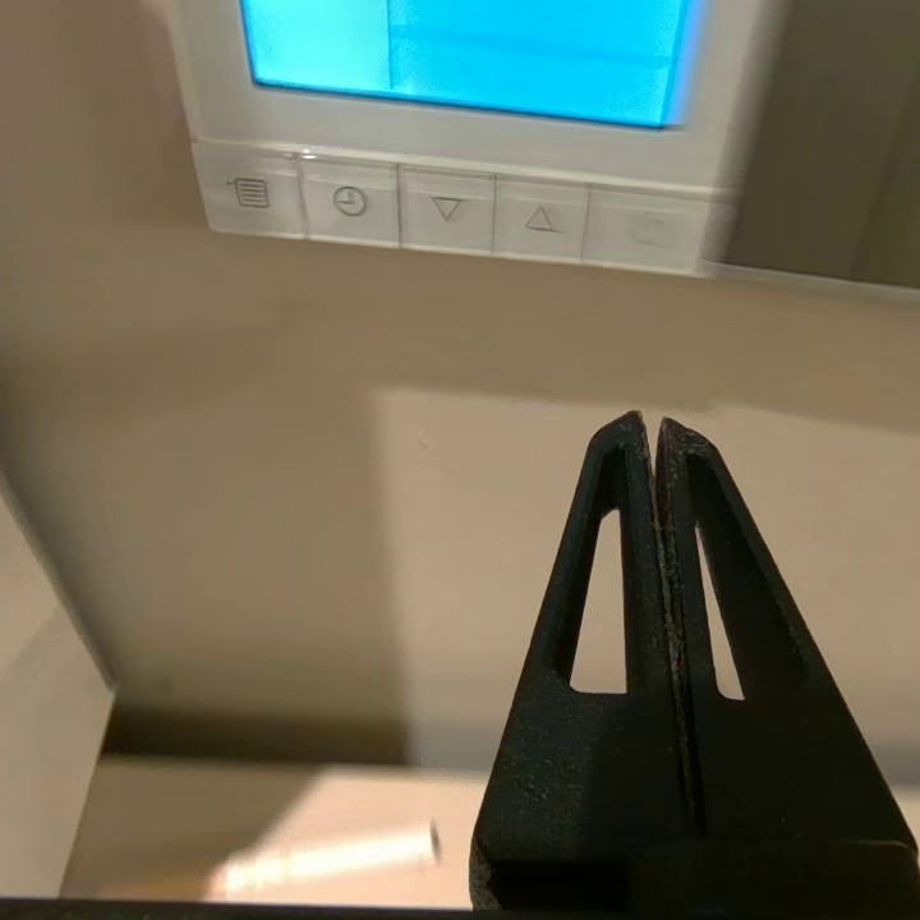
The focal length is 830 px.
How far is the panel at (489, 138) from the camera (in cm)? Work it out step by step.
True size ≈ 8.6 cm
Edges: (193, 138), (746, 138)
Size in the image = 746 - 193 = 553 px
Distance = focal length * true size / size in the image = 830 * 8.6 / 553 = 12.9 cm
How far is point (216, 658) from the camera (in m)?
0.253
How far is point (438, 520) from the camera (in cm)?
21.3
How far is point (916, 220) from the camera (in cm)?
14.1
